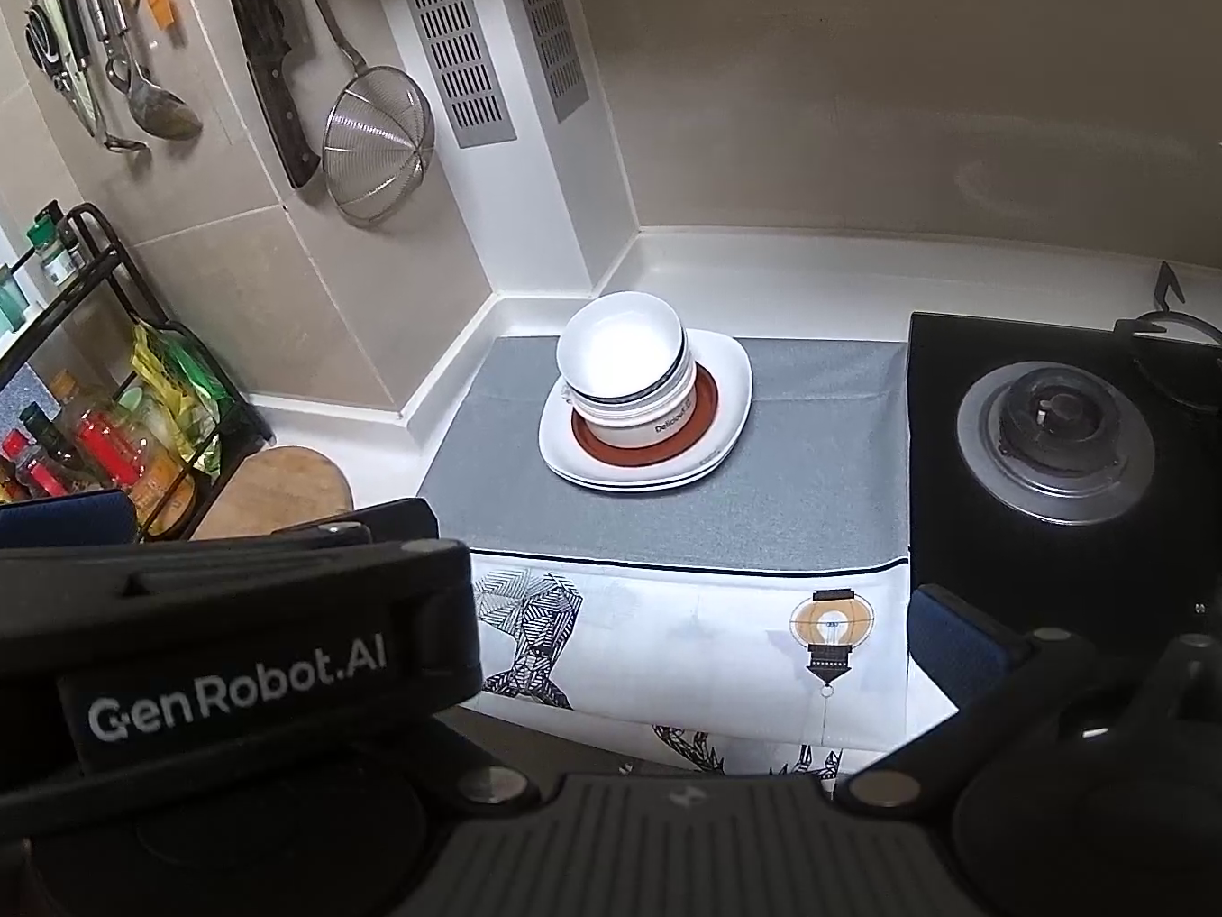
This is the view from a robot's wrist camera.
- width (the white bowl at (x=619, y=353)): 0.121 m.
- 3D dist the metal strainer at (x=378, y=137) to the white bowl at (x=619, y=353): 0.324 m.
